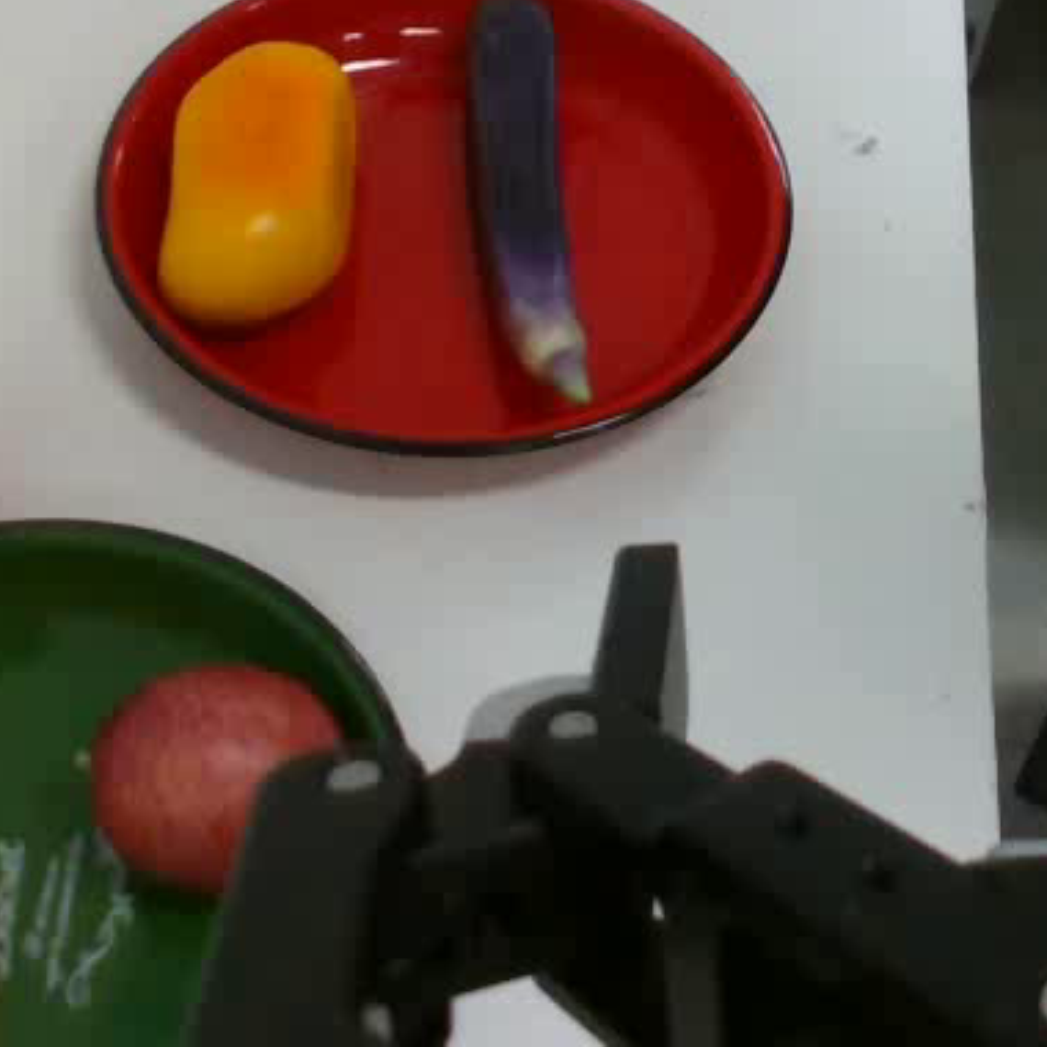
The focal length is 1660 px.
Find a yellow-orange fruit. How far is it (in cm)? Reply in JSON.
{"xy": [257, 183], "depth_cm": 56.8}
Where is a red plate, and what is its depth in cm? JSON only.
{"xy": [679, 194], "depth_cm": 65.2}
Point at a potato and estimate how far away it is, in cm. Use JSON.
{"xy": [199, 767], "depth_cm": 43.7}
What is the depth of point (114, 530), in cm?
50.2
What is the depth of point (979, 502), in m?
0.59
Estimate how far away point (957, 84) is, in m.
0.73
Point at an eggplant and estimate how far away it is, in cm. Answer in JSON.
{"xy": [522, 183], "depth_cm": 59.9}
